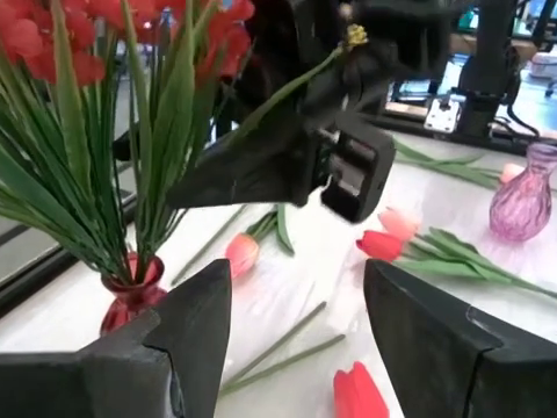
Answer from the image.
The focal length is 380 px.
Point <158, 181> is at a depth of 182 mm.
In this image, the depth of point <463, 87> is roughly 651 mm.
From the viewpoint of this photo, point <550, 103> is 3385 mm away.
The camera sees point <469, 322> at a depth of 69 mm.
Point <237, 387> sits 285 mm from the camera.
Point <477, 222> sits 487 mm from the camera.
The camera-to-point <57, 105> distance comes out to 154 mm.
